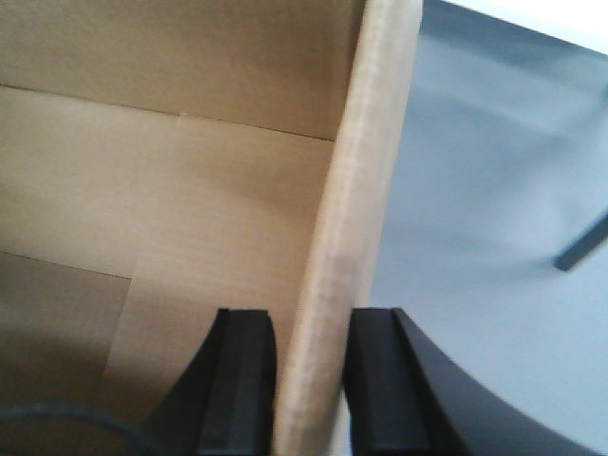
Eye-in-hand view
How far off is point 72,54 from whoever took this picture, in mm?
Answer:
265 mm
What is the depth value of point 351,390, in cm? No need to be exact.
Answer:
9 cm
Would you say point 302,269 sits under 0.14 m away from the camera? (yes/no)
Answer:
no
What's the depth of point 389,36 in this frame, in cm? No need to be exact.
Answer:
12 cm
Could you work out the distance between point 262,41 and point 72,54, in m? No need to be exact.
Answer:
0.13 m
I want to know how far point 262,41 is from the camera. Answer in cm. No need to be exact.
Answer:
20 cm
